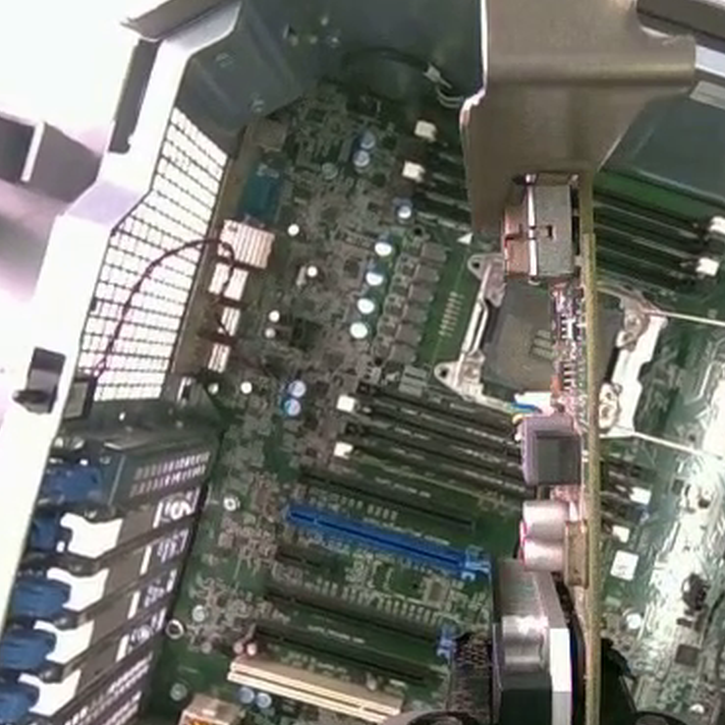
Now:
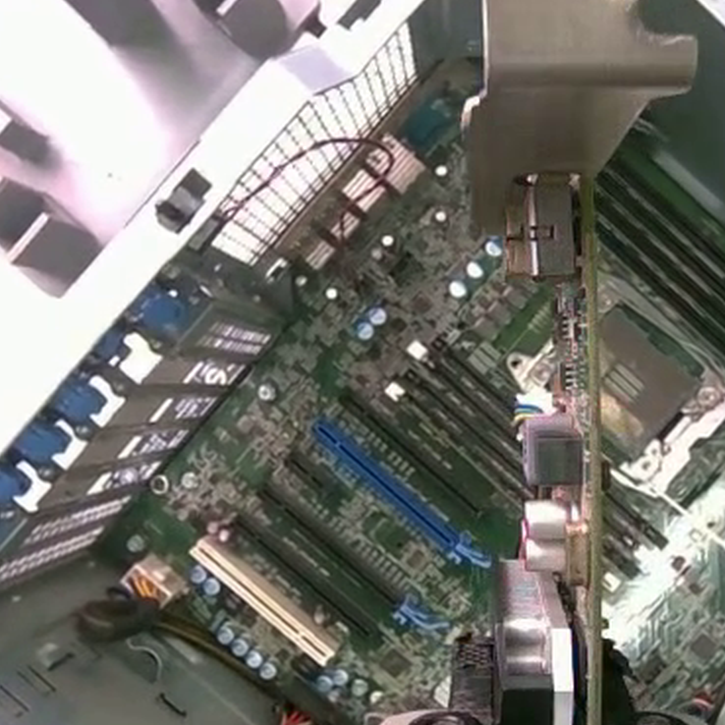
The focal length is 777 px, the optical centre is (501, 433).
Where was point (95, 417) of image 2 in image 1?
[68, 605]
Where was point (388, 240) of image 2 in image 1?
[274, 315]
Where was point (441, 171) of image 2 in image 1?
[293, 230]
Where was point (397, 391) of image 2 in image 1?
[346, 449]
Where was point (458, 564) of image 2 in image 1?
[475, 580]
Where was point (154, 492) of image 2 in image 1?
[172, 638]
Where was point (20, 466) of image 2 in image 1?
[22, 679]
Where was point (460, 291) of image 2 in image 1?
[363, 331]
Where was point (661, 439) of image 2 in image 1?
[609, 381]
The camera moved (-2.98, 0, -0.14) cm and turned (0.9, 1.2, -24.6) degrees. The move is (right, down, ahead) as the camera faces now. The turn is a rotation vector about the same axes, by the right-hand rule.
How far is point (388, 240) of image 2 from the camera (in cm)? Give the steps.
Match in image 1: (274, 315)
Lens distortion: small
Without the rotation = (274, 315) rotated by (-0.9, -1.2, 24.6) degrees = (325, 239)
Disparity in x = 325 - 388 = -63 px
Pixels from centre = 325 - 501 = -176 px
Depth = (focal length * move right - pixels from centre * move ahead) / disparity = (777 * (-2.98) - (-176) * (-0.14)) / (-63) = (-2315.46 - 24.64) / (-63) = -2340.1 / (-63) = 37.1 cm
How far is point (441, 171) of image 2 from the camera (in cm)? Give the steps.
Match in image 1: (293, 230)
Lens distortion: small
Without the rotation = (293, 230) rotated by (-0.9, -1.2, 24.6) degrees = (378, 170)
Disparity in x = 378 - 441 = -63 px
Pixels from centre = 378 - 501 = -123 px
Depth = (focal length * move right - pixels from centre * move ahead) / disparity = (777 * (-2.98) - (-123) * (-0.14)) / (-63) = (-2315.46 - 17.22) / (-63) = -2332.68 / (-63) = 37.0 cm
